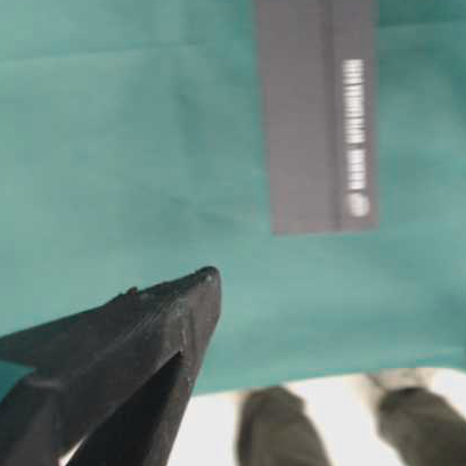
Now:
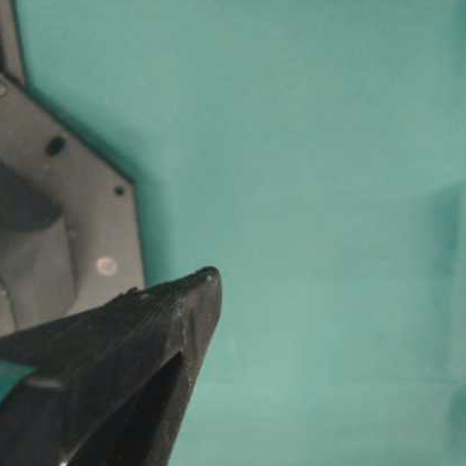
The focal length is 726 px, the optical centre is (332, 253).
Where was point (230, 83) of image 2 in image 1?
out of view
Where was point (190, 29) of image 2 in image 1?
out of view
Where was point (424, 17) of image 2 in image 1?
out of view
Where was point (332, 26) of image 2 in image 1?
out of view
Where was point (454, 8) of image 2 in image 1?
out of view
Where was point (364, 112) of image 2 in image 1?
out of view
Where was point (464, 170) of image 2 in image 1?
out of view
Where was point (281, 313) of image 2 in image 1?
out of view
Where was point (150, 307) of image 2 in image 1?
on the gripper
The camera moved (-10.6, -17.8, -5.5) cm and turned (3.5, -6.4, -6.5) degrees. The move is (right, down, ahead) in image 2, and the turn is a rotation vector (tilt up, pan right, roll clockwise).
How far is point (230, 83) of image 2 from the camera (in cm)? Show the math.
In image 1: out of view, so can't triangulate
Depth ≈ 39.4 cm
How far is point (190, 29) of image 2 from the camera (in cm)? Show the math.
In image 1: out of view, so can't triangulate
Depth ≈ 38.3 cm
